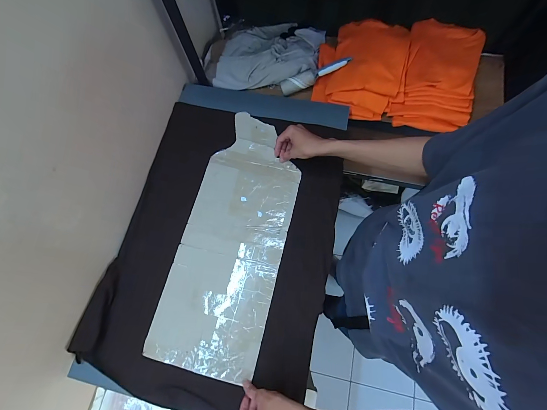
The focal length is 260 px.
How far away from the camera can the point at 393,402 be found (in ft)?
4.21

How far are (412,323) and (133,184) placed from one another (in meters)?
0.75

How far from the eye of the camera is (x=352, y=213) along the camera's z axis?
151.9cm

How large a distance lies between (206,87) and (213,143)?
0.20 meters

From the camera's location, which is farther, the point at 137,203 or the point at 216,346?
the point at 137,203

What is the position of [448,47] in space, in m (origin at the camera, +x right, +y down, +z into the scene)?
(0.498, -0.450, 0.730)

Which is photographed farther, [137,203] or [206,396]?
[137,203]

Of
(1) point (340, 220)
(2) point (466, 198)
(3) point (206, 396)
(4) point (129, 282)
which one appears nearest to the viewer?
(2) point (466, 198)

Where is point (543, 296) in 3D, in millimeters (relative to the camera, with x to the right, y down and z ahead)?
(212, 72, 201)

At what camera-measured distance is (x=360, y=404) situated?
4.210 ft

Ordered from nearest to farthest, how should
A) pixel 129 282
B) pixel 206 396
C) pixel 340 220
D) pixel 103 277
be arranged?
pixel 206 396 → pixel 103 277 → pixel 129 282 → pixel 340 220

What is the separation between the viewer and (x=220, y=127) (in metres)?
0.75

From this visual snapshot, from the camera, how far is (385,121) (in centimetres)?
77.4

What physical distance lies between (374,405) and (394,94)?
1.44 m

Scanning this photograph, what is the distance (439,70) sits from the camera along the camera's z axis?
71.4 cm

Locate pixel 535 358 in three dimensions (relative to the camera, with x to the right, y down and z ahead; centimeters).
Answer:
(20.1, 11.8, 19.6)

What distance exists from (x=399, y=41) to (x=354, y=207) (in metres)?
0.91

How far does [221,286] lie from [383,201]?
1178 mm

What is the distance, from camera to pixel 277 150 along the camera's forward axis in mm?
674

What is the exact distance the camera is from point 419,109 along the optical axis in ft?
2.40

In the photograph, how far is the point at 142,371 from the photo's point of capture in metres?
0.56

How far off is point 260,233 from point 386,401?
1.27 meters
